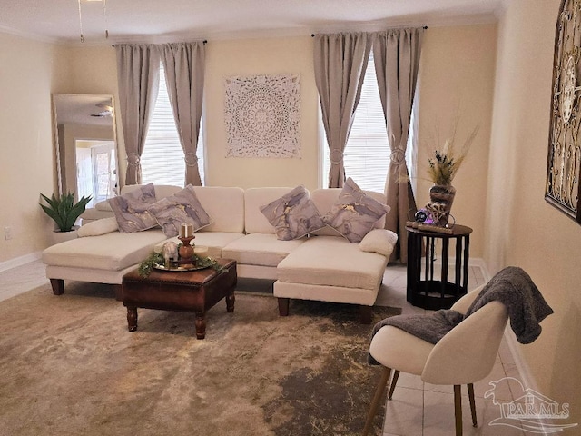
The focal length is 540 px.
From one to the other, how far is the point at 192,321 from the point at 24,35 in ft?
12.4

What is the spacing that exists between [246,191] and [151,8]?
6.05 feet

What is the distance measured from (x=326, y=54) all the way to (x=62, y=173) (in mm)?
3301

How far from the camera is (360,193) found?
473 centimetres

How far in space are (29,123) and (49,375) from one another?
3634 millimetres

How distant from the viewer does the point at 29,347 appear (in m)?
3.47

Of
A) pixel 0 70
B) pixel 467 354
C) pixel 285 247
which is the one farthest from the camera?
pixel 0 70

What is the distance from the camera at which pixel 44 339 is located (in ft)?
11.9

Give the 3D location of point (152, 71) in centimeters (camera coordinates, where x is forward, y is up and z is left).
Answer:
(604, 165, 155)

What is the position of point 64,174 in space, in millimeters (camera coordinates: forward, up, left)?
(6223, 499, 2622)

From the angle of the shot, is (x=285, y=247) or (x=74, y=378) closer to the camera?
(x=74, y=378)

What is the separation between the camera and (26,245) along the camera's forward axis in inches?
229

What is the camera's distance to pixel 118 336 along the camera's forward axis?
145 inches

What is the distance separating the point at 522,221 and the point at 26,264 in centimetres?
489

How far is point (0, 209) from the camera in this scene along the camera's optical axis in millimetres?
5441

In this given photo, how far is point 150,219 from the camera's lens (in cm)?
517

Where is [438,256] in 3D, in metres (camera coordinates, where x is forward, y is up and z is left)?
(5.68, -0.41, -1.56)

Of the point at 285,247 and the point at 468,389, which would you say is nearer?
the point at 468,389

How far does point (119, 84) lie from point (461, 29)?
12.3 feet

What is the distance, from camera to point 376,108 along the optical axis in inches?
221

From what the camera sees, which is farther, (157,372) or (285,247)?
(285,247)

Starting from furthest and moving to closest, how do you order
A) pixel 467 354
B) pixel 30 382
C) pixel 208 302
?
pixel 208 302
pixel 30 382
pixel 467 354

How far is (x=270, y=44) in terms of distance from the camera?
5.78m
